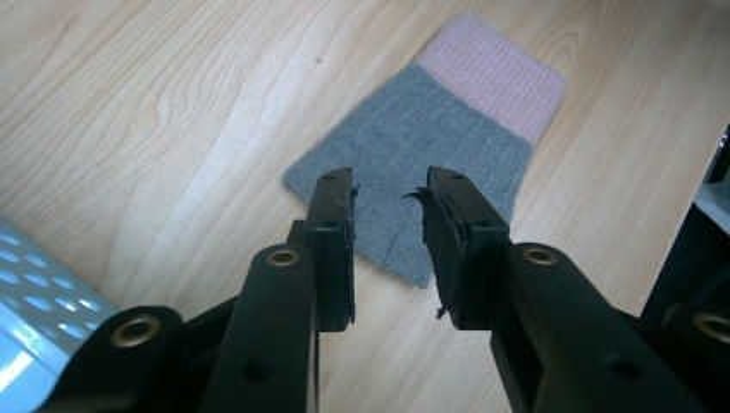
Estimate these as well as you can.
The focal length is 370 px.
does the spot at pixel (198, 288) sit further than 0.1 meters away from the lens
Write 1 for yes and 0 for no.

1

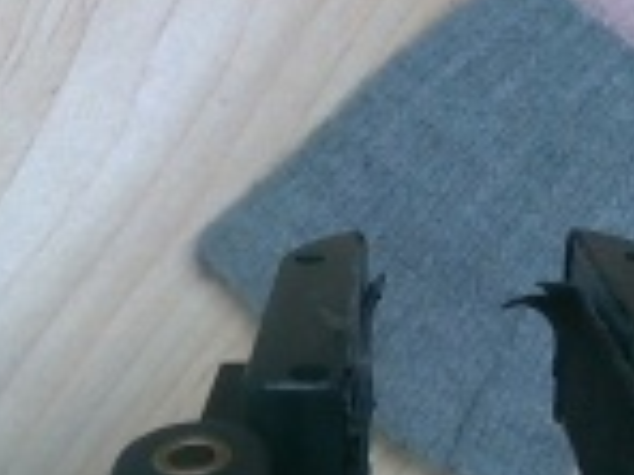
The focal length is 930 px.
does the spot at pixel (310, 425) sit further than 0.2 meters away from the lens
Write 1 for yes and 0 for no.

0

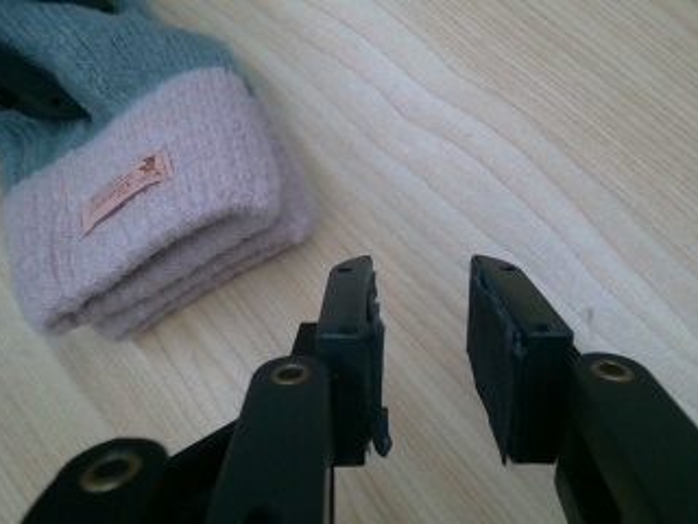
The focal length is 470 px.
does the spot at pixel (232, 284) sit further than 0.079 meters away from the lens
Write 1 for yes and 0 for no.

1

